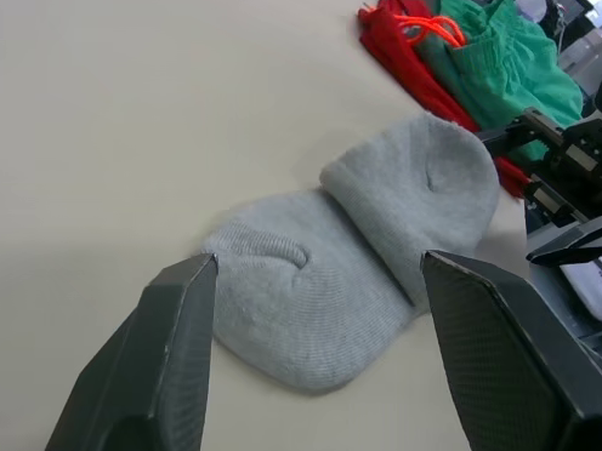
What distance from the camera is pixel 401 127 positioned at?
0.241 m

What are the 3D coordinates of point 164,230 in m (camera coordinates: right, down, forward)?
(-0.046, 0.002, 0.157)

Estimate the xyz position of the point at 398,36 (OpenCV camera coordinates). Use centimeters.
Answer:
(8.0, -15.5, 39.8)

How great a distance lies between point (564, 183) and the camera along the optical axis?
0.971 feet

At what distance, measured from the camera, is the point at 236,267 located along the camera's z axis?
0.164m

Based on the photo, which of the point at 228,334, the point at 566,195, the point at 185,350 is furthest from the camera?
the point at 566,195

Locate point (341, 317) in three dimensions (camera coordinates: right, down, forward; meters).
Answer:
(0.015, 0.035, 0.181)

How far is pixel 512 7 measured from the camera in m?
0.469

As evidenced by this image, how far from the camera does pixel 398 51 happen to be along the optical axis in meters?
0.397

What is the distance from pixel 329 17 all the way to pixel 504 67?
16.5 centimetres

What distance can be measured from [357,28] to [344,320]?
28.6 cm

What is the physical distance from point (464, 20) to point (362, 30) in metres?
0.141

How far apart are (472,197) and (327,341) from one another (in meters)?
0.122

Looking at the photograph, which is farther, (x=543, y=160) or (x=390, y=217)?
(x=543, y=160)

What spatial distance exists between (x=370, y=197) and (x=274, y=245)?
0.056 m

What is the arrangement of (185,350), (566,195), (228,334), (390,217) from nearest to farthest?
(185,350) → (228,334) → (390,217) → (566,195)

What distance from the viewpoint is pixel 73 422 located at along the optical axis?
5.5 centimetres

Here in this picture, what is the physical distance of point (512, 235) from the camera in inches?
13.47

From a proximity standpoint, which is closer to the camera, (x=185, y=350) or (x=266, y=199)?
(x=185, y=350)

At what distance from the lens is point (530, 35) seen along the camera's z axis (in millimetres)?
475

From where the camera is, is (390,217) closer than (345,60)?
Yes

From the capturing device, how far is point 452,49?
16.61 inches

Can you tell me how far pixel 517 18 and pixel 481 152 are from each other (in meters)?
0.288
